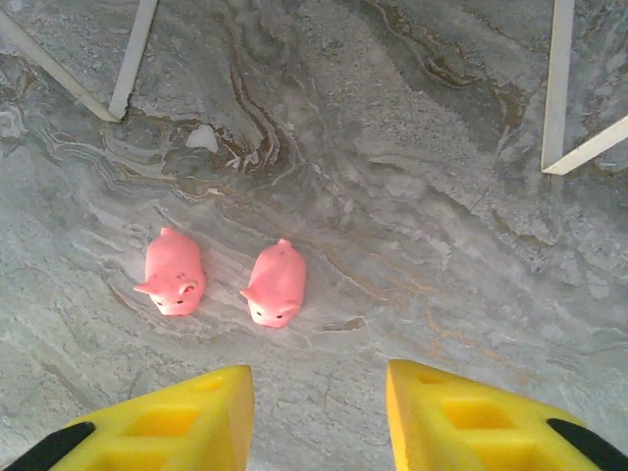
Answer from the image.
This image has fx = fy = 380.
remaining fingertip advance to the pink pig located at (175, 279):
4.3 inches
left/right shift for the pink pig located at (175, 279):
left by 3.0 inches
